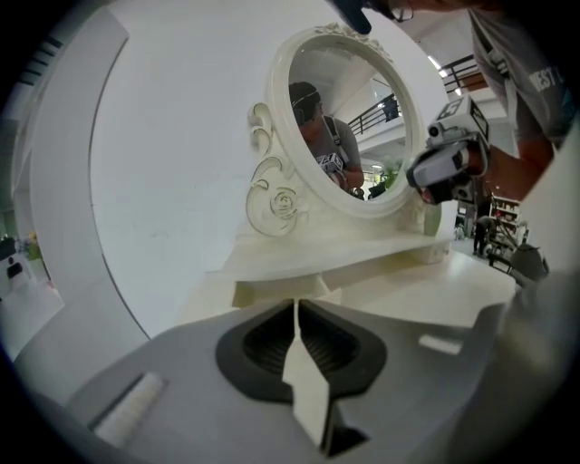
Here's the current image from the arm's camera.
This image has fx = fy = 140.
depth of the spot at x=198, y=124 I'd estimate 24.6 centimeters.
camera to the spot at x=295, y=230 distance pls It's roughly 34.2 centimeters from the lens.
From the camera, how far is the spot at x=287, y=211? I'd estimate 32.1 centimeters.
How far from the spot at x=281, y=135 is the spot at x=172, y=288? They're about 60.3 centimeters apart.
At what distance from the camera does the spot at x=207, y=149 appear? 26.9 centimeters, roughly.
For this image, determine the depth of the spot at x=281, y=135. The camera is 26.7 centimeters from the spot at x=281, y=135.
